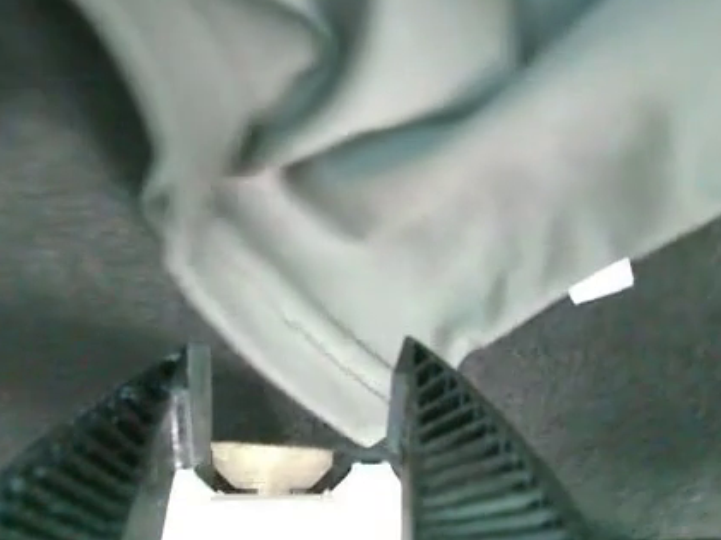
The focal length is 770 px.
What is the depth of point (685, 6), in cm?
13.8
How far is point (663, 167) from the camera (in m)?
0.150
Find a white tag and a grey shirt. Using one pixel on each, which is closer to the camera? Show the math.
White tag: pixel (601, 283), depth: about 17.0 cm
Grey shirt: pixel (480, 86), depth: about 14.6 cm
Comparison: 14.6 < 17.0
Answer: grey shirt
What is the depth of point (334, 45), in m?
0.141
